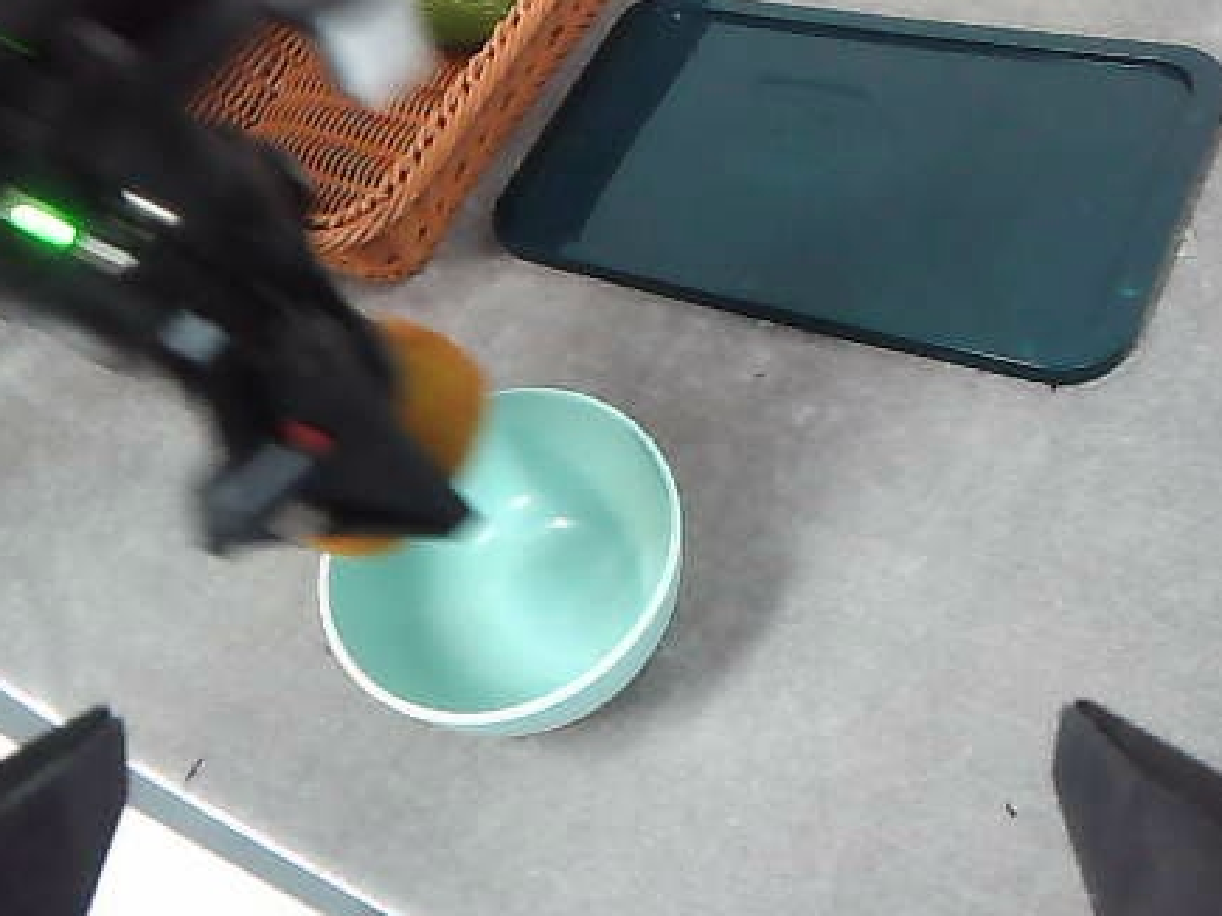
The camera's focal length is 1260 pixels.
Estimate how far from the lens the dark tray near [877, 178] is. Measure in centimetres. That's 50.8 centimetres.
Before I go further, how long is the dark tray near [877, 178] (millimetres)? I'd put the dark tray near [877, 178] at 269 millimetres.
